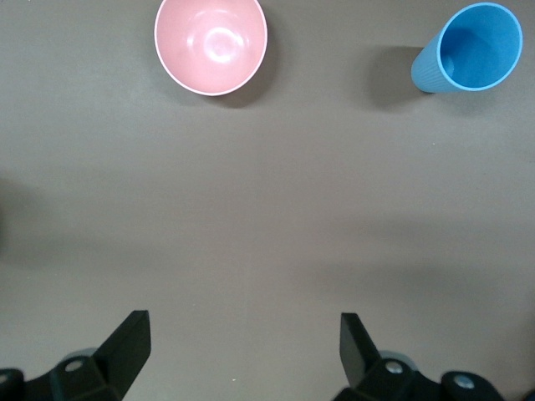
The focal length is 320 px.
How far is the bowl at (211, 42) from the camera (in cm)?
39.0
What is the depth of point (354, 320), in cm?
13.7
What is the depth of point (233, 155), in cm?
45.8
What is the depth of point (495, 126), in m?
0.433
